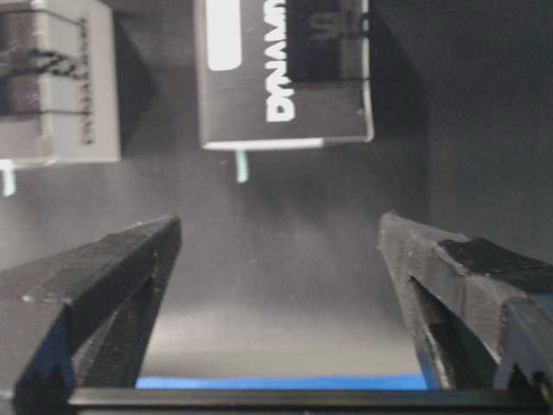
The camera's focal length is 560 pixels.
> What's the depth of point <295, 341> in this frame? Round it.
23 centimetres
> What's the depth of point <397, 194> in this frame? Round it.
22 centimetres
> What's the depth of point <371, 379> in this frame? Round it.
23 centimetres
